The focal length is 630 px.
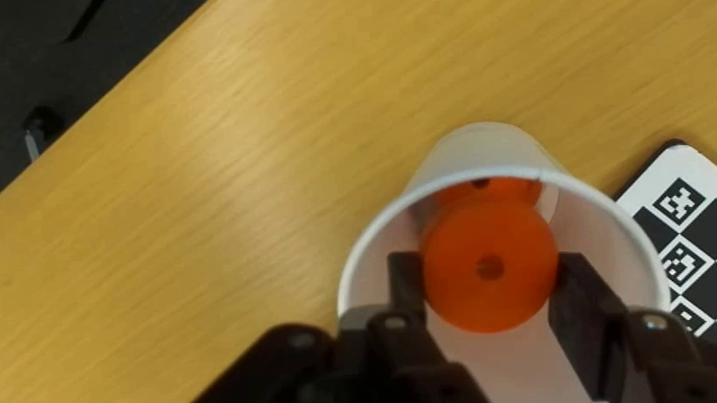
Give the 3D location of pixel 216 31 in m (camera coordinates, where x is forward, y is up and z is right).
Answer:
(0.264, 0.071, -0.059)

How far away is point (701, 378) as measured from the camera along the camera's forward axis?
0.322ft

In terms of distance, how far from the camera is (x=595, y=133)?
0.834ft

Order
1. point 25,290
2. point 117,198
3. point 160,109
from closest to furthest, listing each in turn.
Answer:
point 160,109 → point 117,198 → point 25,290

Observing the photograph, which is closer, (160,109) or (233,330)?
(160,109)

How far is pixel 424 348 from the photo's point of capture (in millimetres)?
115

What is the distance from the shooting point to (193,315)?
320 mm

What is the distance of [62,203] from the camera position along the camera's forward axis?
1.010 ft

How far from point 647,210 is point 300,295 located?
16.1 centimetres

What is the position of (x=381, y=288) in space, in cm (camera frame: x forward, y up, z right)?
(18.8, -2.6, 0.7)

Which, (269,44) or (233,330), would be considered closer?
(269,44)

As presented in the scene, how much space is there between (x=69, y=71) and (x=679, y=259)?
139.5cm

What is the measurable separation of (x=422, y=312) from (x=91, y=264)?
237mm

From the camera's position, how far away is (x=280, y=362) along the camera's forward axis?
110mm

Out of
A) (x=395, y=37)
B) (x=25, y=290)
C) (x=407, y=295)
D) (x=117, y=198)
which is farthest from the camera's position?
(x=25, y=290)

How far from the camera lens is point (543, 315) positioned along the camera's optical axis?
0.720 feet

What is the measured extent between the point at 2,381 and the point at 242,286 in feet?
0.54

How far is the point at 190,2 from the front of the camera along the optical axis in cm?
128.4

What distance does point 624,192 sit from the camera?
10.07 inches

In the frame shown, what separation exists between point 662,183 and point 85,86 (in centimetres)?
137.5

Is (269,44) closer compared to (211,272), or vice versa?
(269,44)

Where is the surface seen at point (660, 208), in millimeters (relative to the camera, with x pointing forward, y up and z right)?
(254, -3, 124)
